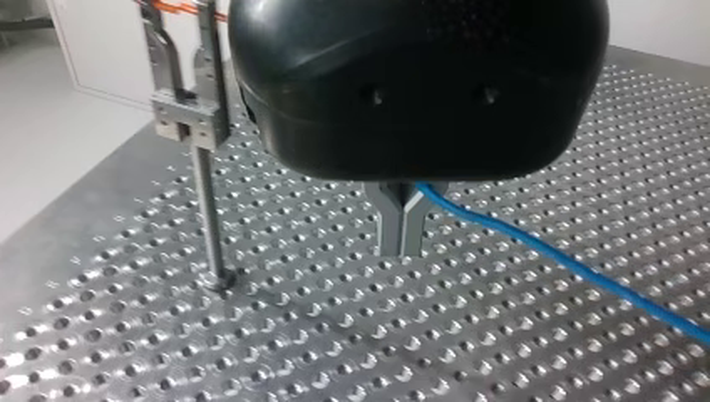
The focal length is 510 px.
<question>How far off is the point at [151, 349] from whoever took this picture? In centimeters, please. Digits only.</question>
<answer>27.1</answer>
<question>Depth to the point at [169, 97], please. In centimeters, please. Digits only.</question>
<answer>22.1</answer>
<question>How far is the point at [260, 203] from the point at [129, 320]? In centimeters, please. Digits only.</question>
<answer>11.9</answer>
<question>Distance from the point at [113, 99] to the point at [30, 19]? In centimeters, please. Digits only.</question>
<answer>48.1</answer>
